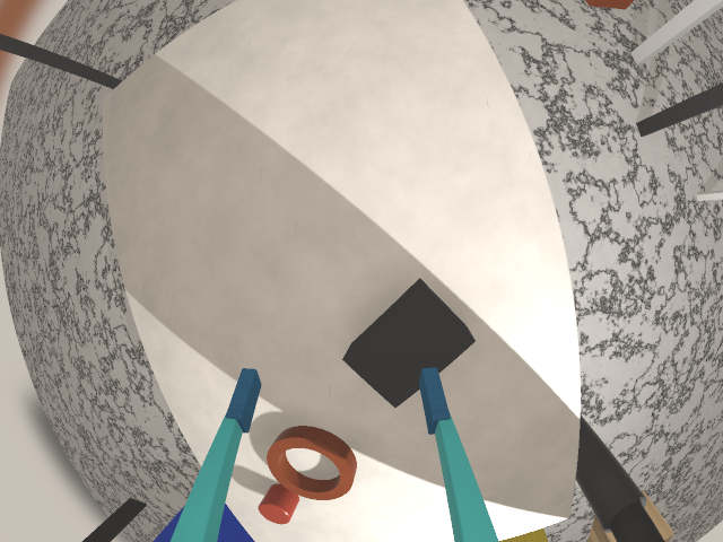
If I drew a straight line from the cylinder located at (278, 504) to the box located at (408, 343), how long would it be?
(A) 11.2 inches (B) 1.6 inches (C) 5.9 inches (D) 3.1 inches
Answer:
(A)
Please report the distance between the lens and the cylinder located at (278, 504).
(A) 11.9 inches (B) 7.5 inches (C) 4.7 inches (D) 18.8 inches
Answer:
(A)
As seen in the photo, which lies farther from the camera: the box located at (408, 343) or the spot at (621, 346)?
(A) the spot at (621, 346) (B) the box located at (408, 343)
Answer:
(A)
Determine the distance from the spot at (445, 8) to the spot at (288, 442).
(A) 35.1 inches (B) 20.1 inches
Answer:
(B)
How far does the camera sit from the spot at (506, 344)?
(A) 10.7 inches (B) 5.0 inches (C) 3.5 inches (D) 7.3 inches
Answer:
(A)
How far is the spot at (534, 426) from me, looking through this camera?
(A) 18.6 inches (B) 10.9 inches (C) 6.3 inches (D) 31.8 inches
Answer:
(B)
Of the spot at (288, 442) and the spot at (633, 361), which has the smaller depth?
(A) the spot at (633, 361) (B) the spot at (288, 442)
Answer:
(B)
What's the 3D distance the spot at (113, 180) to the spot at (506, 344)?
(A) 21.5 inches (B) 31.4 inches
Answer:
(A)
